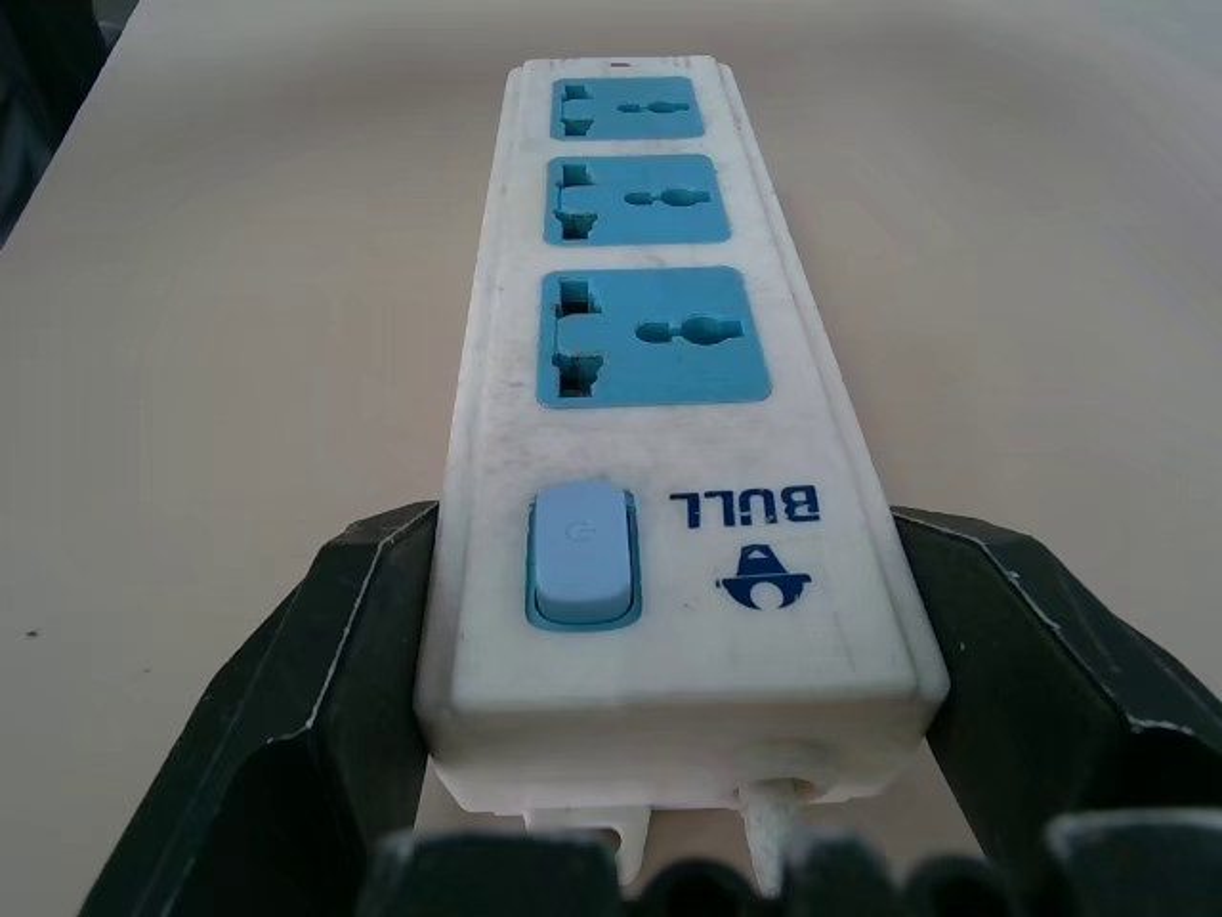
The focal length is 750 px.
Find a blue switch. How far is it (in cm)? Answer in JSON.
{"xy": [583, 577], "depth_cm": 7.9}
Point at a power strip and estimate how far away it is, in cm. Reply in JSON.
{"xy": [676, 616], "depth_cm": 7.8}
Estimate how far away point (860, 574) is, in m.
0.08
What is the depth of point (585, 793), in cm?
8.6
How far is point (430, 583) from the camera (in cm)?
8.3
